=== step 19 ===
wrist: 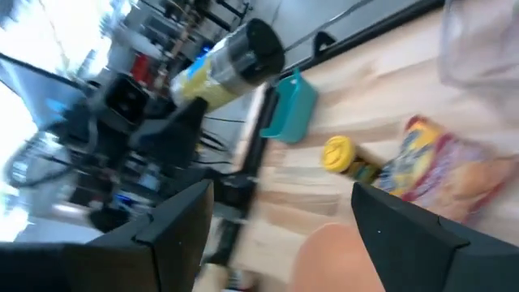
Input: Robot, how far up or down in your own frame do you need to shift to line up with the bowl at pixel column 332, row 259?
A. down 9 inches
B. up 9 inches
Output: A
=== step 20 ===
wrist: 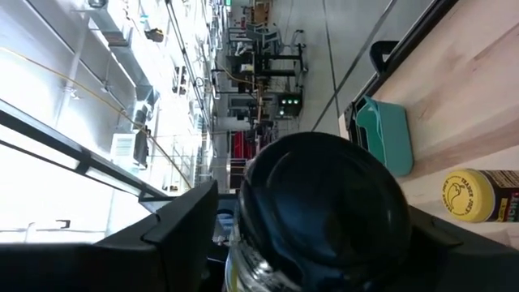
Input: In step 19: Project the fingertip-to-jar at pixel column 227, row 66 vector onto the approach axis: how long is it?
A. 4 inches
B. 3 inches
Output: A
